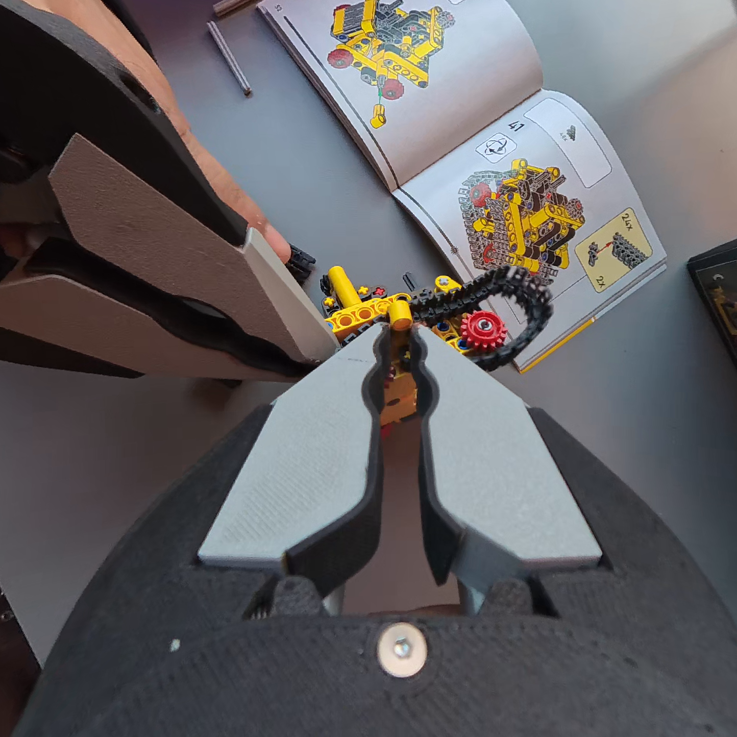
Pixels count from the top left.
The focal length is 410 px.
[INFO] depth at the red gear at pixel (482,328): 0.15 metres
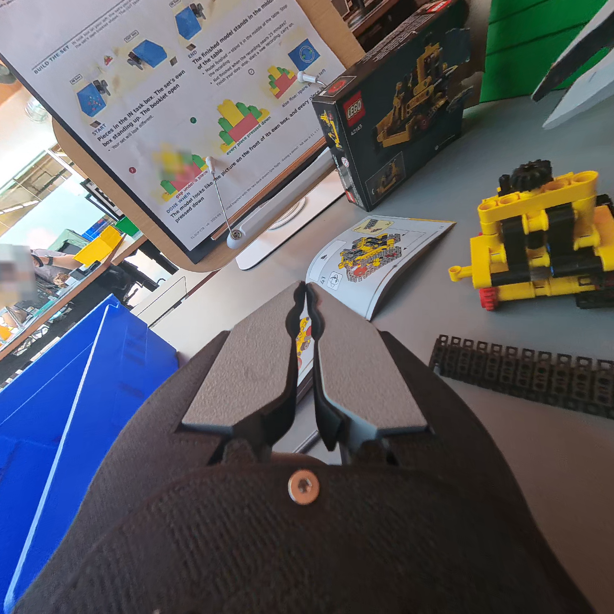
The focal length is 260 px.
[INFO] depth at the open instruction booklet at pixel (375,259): 0.23 metres
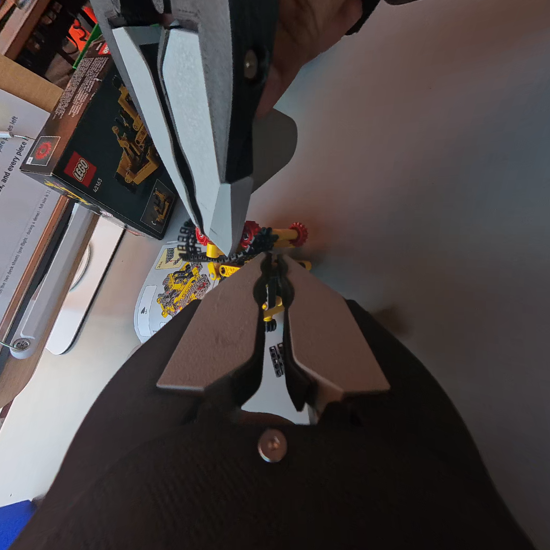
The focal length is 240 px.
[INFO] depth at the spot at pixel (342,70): 0.25 metres
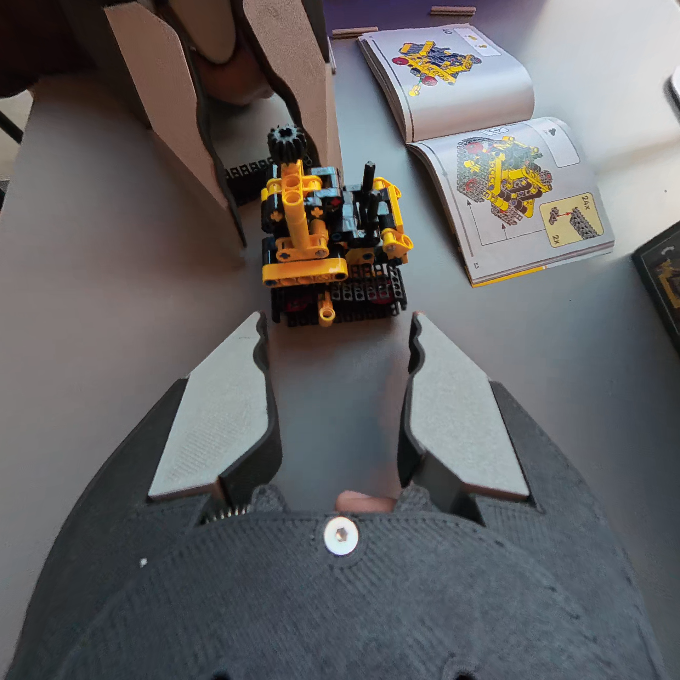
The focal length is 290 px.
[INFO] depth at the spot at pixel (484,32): 0.25 metres
